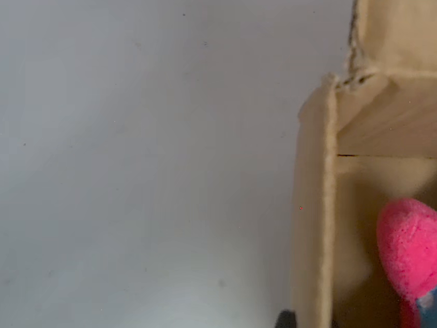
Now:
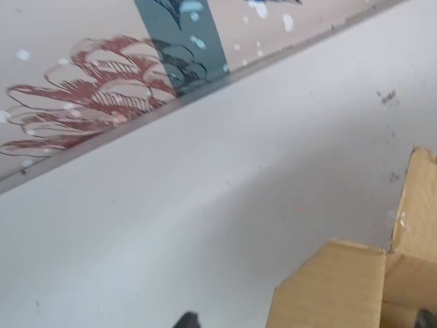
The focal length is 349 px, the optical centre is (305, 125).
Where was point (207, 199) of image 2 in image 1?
[108, 68]
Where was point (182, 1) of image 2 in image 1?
out of view
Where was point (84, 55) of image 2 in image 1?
out of view
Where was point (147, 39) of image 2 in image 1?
out of view
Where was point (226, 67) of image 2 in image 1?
out of view
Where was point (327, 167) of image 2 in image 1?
[285, 0]
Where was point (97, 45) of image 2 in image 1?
out of view
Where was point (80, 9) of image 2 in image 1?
out of view
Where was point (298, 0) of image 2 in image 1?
out of view
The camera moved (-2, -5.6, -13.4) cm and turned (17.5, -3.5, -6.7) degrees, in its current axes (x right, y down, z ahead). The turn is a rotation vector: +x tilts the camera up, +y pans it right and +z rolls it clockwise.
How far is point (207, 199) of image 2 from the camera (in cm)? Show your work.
Same point in image 1: (108, 68)
Lens distortion: small, but non-square pixels can throw off triangulation
Depth by eye ≈ 42.3 cm
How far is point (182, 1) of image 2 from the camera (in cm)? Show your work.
Same point in image 1: out of view, so can't triangulate
Depth by eye ≈ 44.4 cm
